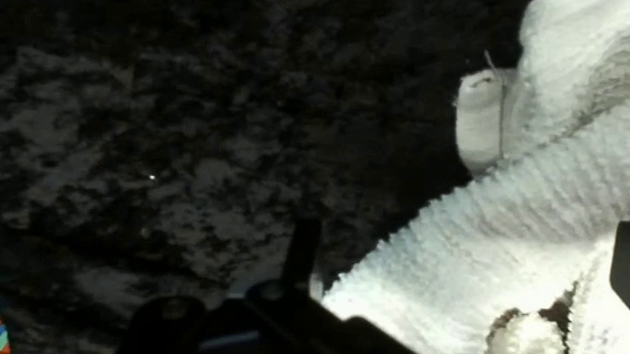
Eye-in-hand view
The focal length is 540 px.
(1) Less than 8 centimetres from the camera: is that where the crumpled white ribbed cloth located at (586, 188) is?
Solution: No.
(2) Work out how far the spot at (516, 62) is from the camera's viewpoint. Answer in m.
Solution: Looks like 0.169 metres.
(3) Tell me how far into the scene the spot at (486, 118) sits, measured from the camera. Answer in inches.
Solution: Looks like 6.8 inches.
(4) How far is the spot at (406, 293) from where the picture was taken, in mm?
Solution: It's about 161 millimetres away.
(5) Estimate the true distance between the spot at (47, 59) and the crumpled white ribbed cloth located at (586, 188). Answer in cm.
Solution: Looks like 17.8 centimetres.
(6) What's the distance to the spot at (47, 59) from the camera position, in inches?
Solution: Looks like 7.6 inches.
